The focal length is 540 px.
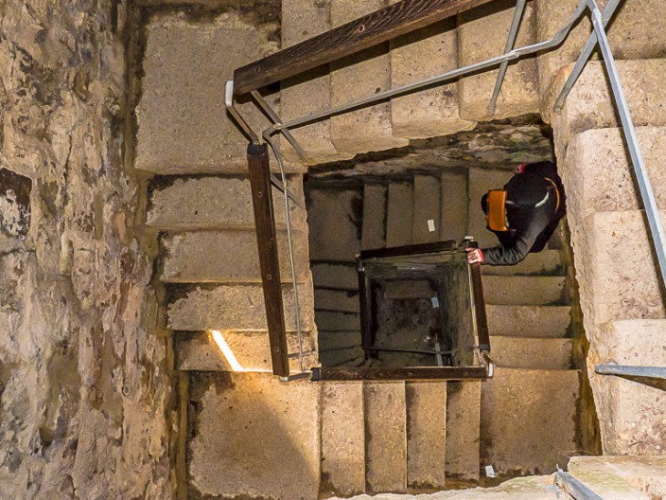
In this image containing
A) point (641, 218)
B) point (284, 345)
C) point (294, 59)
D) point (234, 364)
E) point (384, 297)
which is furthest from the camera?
point (384, 297)

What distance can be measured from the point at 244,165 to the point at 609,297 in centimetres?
191

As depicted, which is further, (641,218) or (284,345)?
(284,345)

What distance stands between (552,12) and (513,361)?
8.52 feet

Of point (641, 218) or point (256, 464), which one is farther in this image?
point (256, 464)

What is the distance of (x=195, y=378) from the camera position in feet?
10.7

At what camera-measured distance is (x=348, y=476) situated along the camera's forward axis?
3.21 m

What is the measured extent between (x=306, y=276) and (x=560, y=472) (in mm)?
1946

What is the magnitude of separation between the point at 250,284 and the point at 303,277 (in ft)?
0.98

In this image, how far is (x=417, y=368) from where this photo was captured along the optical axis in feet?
8.56

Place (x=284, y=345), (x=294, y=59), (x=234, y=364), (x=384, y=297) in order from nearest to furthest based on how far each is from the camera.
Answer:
(x=294, y=59), (x=284, y=345), (x=234, y=364), (x=384, y=297)

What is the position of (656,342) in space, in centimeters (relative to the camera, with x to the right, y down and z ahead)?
(93, 27, 148)

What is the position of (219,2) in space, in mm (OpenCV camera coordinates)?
(-584, -1294, 2998)

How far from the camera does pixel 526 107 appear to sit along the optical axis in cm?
221

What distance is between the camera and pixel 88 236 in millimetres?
2485

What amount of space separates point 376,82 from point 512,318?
2292mm

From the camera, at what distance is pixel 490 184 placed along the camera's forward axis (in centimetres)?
414

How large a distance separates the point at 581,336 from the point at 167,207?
2935mm

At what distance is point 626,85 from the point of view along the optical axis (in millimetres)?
1796

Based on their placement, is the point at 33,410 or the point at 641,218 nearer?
the point at 641,218

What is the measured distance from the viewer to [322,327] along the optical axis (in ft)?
15.1

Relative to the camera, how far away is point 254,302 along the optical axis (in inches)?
119

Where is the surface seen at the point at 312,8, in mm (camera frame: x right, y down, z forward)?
(-93, -1203, 2811)
